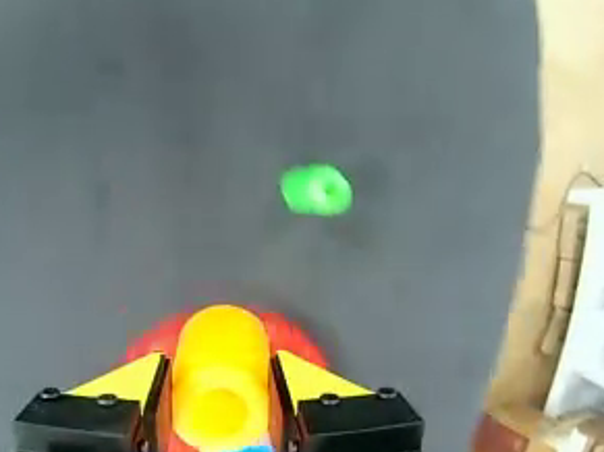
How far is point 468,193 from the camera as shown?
1.185 feet

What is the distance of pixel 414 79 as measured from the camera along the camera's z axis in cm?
33.7

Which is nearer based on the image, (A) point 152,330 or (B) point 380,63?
(A) point 152,330

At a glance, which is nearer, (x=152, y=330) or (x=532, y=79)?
(x=152, y=330)

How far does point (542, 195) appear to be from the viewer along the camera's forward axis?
4.670ft

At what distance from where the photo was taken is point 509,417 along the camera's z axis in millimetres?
1310

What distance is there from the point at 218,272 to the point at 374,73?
191mm

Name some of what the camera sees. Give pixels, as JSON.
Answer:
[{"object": "orange cylinder", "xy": [218, 376]}]

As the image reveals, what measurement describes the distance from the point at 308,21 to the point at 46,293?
275 mm

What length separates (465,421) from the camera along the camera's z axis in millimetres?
386

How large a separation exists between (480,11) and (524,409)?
4.859ft

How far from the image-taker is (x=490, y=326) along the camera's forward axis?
1.254 ft

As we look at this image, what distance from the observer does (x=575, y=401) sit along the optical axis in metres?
1.355

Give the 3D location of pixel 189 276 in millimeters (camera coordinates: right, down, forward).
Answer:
(-76, 36, 294)

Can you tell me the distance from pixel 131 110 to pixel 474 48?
0.977 ft

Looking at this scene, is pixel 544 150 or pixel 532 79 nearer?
pixel 532 79

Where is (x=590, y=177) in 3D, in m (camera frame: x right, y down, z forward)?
(1.198, -0.176, 1.516)

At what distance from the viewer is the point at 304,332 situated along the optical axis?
32.2 cm
